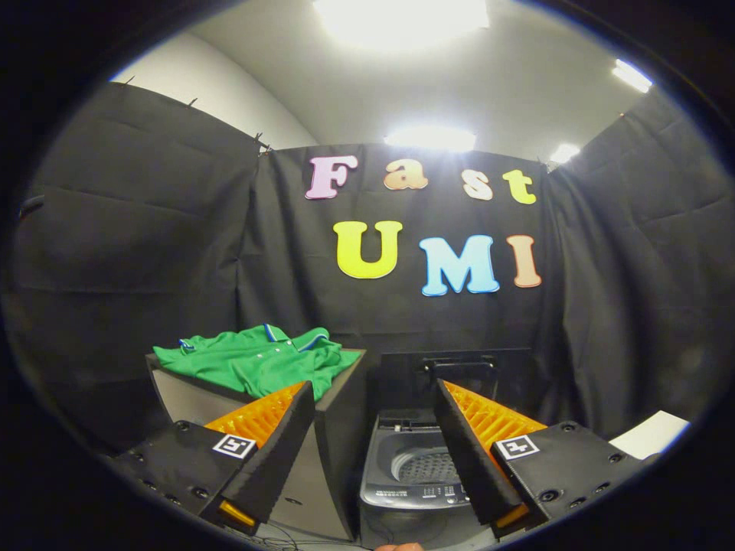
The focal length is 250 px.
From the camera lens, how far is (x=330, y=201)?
1.26 meters

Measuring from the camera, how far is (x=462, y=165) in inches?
49.67

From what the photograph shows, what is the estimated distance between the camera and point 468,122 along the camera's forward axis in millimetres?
2046

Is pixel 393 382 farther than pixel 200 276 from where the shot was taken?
No

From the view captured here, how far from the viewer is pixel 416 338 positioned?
1075 mm

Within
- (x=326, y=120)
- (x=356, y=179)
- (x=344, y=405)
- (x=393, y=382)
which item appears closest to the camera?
(x=344, y=405)

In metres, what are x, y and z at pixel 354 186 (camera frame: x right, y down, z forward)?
(-0.077, -0.555, 1.282)

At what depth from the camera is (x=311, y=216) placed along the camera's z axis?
4.008 feet

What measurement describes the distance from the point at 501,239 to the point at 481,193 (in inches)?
12.65

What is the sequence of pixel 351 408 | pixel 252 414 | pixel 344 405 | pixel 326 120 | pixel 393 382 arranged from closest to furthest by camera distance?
pixel 252 414, pixel 344 405, pixel 351 408, pixel 393 382, pixel 326 120

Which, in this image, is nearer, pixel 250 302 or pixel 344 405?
pixel 344 405

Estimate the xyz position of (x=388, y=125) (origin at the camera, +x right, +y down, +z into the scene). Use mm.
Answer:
(201, -1892, 2280)

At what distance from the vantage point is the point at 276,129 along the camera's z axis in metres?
1.66

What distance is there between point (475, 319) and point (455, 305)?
12.5 centimetres

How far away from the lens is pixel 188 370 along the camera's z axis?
0.29 m

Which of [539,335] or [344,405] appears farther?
[539,335]

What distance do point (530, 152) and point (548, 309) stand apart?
2589mm

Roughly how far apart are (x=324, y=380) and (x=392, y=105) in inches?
105.73

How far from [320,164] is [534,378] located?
178.3cm

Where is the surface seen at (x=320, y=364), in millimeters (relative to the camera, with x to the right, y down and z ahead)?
(-80, 168, 386)

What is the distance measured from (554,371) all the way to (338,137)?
10.463 feet

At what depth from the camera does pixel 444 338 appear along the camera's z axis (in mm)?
1059

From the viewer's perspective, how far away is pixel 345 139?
8.382 ft
